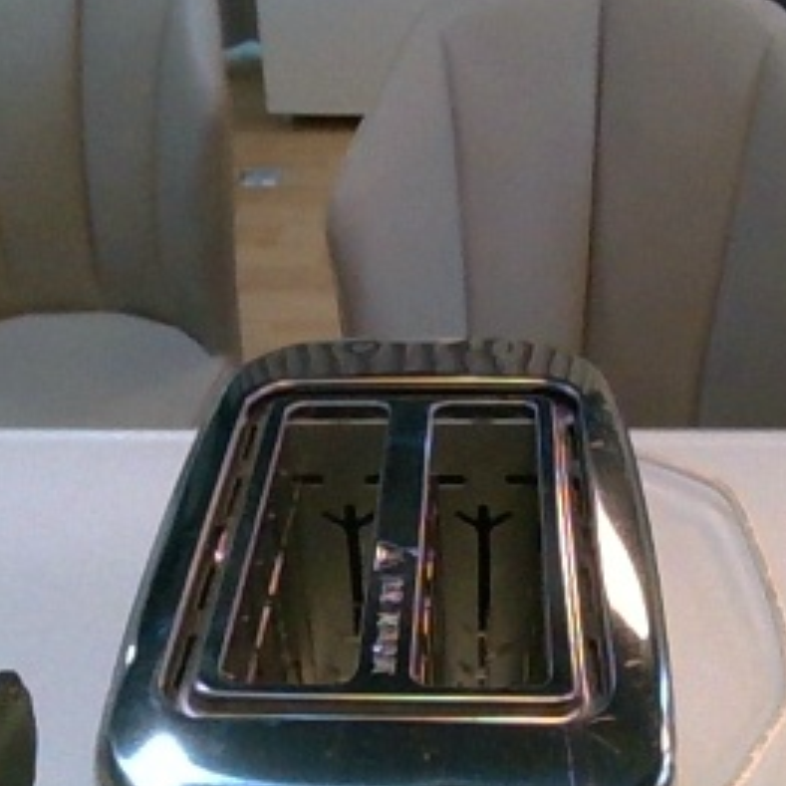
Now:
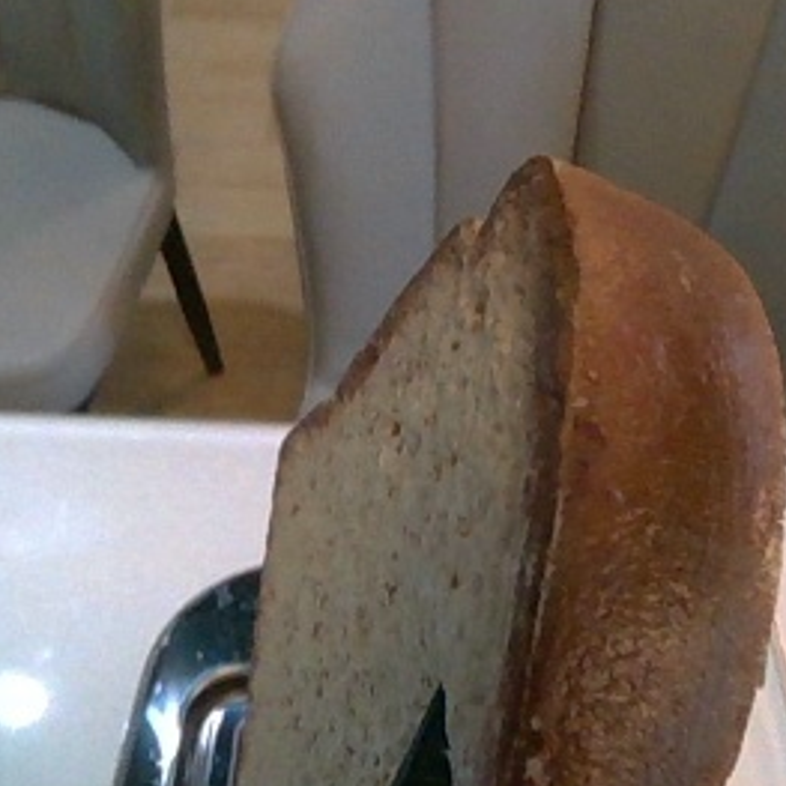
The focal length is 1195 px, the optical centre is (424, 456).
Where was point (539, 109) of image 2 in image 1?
[552, 256]
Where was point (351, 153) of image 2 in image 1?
[392, 285]
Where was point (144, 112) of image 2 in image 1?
[219, 306]
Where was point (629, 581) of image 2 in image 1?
moved
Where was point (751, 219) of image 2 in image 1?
[744, 337]
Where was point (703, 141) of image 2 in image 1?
[695, 275]
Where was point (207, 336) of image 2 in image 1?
hidden
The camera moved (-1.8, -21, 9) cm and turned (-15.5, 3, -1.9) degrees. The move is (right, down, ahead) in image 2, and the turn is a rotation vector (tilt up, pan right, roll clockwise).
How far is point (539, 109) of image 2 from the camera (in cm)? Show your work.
Same point in image 1: (552, 256)
Lens distortion: small
With the camera's turn undone = (552, 256) rotated by (15.5, -3, 1.9) degrees = (510, -96)
Disparity in y = -96 - 109 = -205 px
Pixels from centre = -96 - 456 = -552 px
Depth = (focal length · move down - pixels from centre · move ahead) / disparity = (1195 · (-21) - (-552) · 9) / (-205) = (-25095 - (-4968)) / (-205) = -20127 / (-205) = 98.2 cm
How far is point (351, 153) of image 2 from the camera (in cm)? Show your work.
Same point in image 1: (392, 285)
Lens distortion: small
With the camera's turn undone = (392, 285) rotated by (15.5, -3, 1.9) degrees = (336, -70)
Disparity in y = -70 - 153 = -223 px
Pixels from centre = -70 - 456 = -526 px
Depth = (focal length · move down - pixels from centre · move ahead) / disparity = (1195 · (-21) - (-526) · 9) / (-223) = (-25095 - (-4734)) / (-223) = -20361 / (-223) = 91.3 cm
